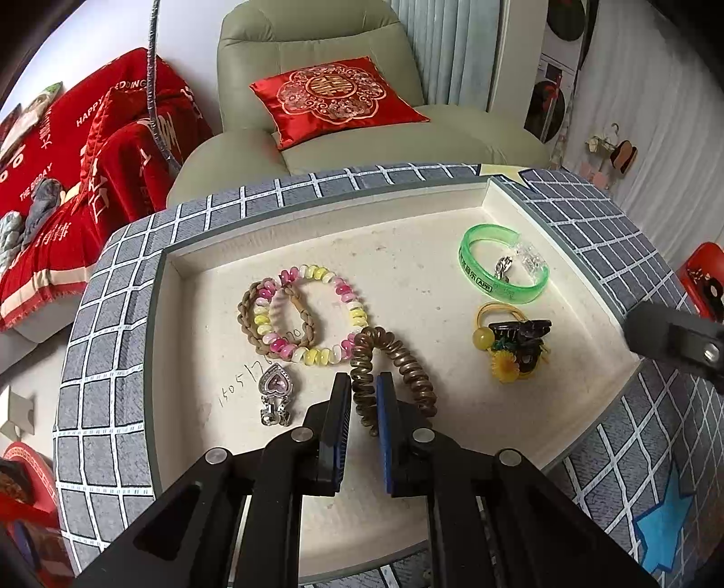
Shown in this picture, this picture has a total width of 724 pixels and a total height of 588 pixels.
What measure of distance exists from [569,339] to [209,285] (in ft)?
0.88

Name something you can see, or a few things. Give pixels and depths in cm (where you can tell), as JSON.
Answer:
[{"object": "heart pendant", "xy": [276, 385], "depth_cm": 13.8}, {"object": "cream tray", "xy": [190, 317], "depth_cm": 16.8}, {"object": "brown spiral hair tie", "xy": [407, 362]}, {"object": "red-covered sofa", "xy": [68, 181]}, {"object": "green armchair", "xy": [317, 45]}, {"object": "braided brown band", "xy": [251, 326]}]

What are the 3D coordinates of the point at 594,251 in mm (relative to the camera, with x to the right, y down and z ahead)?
(257, -65, 230)

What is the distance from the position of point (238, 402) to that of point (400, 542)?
112mm

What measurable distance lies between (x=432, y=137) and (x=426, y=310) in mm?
590

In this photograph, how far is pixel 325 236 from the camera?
0.21 metres

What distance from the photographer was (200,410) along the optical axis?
13.2 centimetres

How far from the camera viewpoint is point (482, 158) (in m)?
0.55

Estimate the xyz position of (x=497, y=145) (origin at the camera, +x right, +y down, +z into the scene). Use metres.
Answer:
(0.342, -0.424, 0.572)

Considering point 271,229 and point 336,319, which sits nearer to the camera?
point 336,319

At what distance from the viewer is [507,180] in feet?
0.99

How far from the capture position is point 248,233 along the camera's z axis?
187 millimetres

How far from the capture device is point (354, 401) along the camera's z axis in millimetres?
129

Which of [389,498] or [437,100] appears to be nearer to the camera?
[389,498]

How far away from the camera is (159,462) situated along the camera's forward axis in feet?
0.29

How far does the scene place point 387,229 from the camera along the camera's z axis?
0.725 ft

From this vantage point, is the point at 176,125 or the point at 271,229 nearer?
the point at 271,229

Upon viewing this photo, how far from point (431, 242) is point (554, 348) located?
0.406 feet
